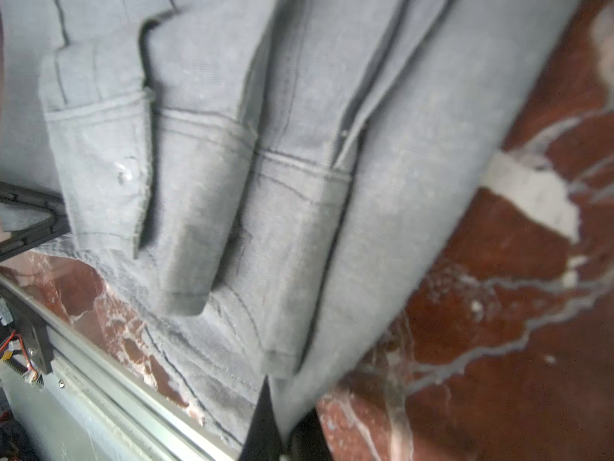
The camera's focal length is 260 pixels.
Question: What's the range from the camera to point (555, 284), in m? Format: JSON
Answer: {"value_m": 0.067}

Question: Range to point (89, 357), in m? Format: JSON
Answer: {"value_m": 0.219}

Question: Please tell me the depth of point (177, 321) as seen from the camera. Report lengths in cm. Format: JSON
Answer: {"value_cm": 12.6}

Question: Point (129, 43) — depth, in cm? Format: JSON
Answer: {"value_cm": 7.3}

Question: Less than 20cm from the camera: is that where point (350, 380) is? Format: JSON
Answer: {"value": true}

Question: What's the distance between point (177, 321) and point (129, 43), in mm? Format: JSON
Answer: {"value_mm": 111}

